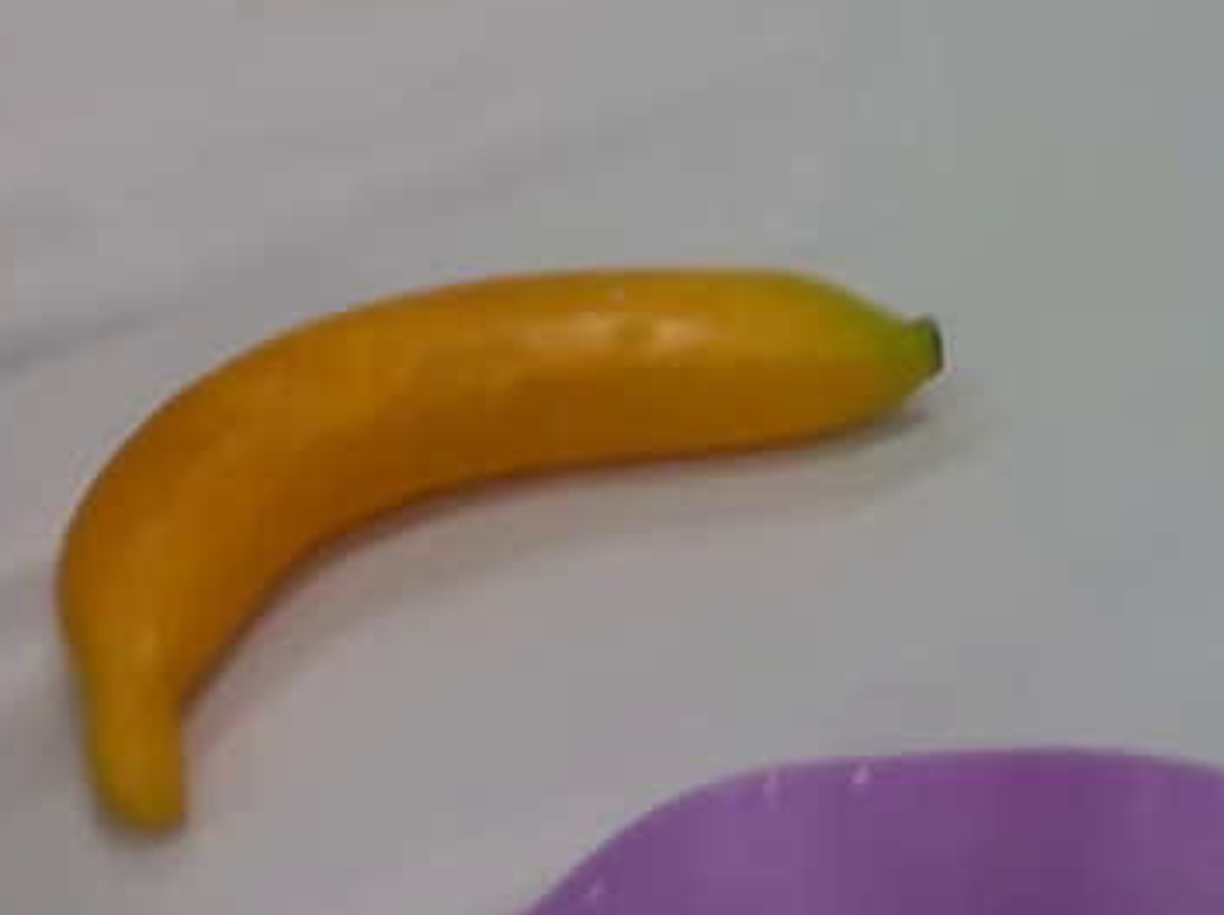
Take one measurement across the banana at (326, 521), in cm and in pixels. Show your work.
Actual size ≈ 15.6 cm
Endpoints: (75, 668), (755, 271)
Size in pixels = sqrt((755 - 75)^2 + (668 - 271)^2) = 787 px
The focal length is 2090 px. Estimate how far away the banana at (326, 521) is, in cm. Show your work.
Depth = focal length * actual size / size in pixels = 2090 * 15.6 / 787 = 41.4 cm
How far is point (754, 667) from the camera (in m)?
0.41
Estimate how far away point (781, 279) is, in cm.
46.0
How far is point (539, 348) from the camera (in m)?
0.43
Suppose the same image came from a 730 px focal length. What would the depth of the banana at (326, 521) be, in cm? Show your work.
Depth = focal length * actual size / size in pixels = 730 * 15.6 / 787 = 14.5 cm
